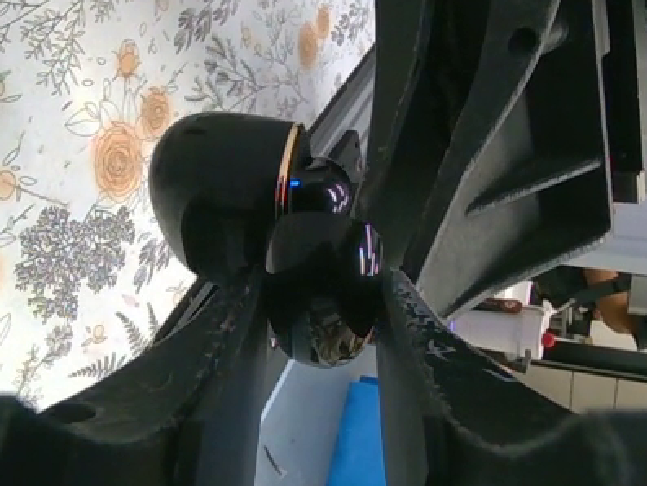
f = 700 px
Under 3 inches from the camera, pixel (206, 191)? No
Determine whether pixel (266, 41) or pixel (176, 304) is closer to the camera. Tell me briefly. Closer: pixel (176, 304)
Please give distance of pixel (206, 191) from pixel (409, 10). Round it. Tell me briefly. I get 4 inches.
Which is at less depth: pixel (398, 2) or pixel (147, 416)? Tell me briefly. The closer one is pixel (147, 416).
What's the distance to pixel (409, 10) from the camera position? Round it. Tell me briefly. That's 8 inches.
